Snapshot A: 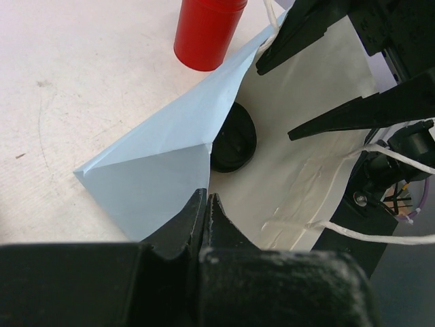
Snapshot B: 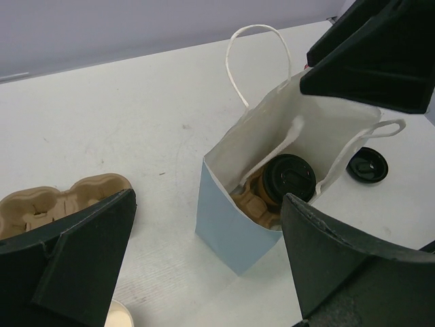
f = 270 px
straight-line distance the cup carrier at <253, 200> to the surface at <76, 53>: 22 inches
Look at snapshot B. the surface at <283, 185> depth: 17 inches
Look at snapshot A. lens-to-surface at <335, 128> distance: 7 inches
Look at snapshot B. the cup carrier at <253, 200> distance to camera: 19 inches
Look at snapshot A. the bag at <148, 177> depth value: 7 inches
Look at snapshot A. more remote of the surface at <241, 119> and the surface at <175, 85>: the surface at <175, 85>
